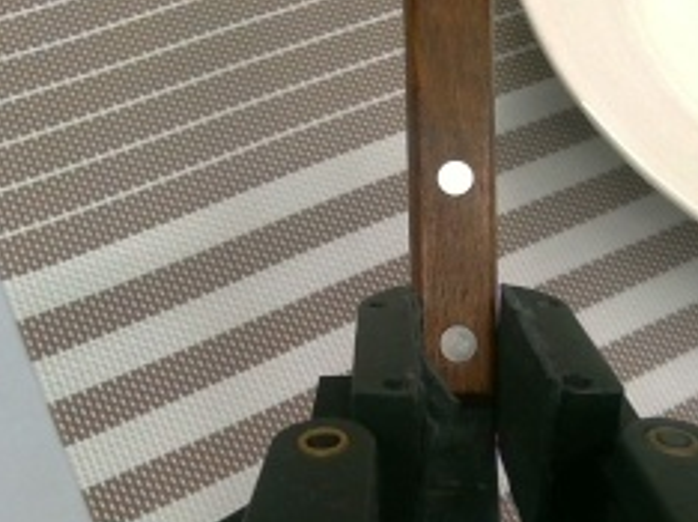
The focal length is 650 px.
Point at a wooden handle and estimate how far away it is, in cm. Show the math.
Location: (463, 132)
Edges: (411, 187), (495, 185)
Size in the image = sqrt((495 - 411)**2 + (187 - 185)**2) = 84 px
Actual size ~ 1.2 cm
Depth = focal length * actual size / size in the image = 650 * 1.2 / 84 = 9.3 cm
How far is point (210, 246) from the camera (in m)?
0.173
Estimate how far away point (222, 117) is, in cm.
18.3
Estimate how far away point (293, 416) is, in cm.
16.5
